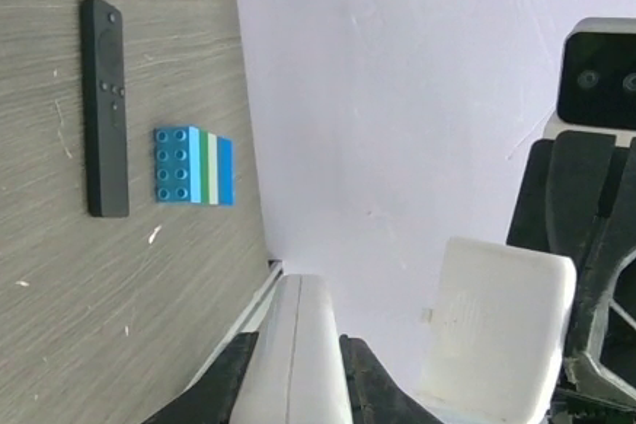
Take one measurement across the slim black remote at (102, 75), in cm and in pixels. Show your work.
True span ≈ 14.9 cm
Endpoints: (100, 0), (107, 215)
Span in pixels = √((107 - 100)² + (215 - 0)²) = 215 px
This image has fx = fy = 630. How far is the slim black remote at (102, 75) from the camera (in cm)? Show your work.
Distance = focal length × true span / span in pixels = 630 × 14.9 / 215 = 43.7 cm
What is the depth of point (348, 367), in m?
0.112
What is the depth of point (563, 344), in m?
0.169
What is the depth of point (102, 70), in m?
0.436
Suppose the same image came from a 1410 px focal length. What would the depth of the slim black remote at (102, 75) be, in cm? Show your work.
Distance = focal length × true span / span in pixels = 1410 × 14.9 / 215 = 97.7 cm
